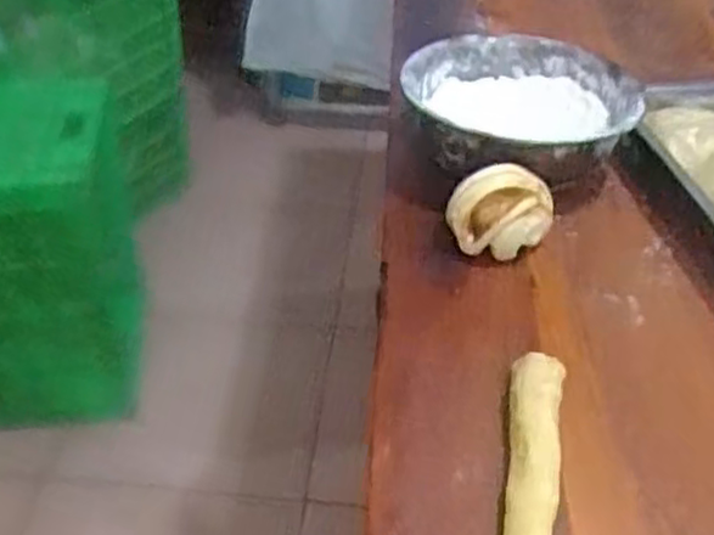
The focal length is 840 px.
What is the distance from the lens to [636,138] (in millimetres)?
772

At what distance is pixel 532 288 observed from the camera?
700 mm

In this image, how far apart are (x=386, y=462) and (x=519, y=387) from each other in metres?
0.103

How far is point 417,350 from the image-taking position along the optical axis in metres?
0.652

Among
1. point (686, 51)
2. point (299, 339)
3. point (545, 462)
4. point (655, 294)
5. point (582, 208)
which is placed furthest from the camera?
point (299, 339)

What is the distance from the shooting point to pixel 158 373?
65.42 inches

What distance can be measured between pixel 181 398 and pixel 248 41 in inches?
44.65

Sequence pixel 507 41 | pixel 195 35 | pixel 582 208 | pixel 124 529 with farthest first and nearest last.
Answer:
pixel 195 35, pixel 124 529, pixel 507 41, pixel 582 208

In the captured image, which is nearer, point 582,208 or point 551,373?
point 551,373

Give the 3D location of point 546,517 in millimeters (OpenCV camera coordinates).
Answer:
(110, 145, 492)

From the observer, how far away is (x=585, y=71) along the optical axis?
0.882 m

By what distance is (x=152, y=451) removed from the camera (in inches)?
57.14

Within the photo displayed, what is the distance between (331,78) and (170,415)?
3.514ft

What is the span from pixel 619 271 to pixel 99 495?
3.077 ft

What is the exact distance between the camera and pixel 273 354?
1703 millimetres

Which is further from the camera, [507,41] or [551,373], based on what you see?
[507,41]

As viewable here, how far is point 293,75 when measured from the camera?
236.1cm

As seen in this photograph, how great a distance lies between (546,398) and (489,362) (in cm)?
8.3

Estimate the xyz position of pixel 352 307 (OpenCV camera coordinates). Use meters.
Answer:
(-0.010, 0.081, 1.724)

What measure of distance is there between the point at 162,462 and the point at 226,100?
1231mm

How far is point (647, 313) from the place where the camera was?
0.676 metres

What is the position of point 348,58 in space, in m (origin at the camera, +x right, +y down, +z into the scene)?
(-0.022, -0.528, 2.132)

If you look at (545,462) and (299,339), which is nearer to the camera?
(545,462)
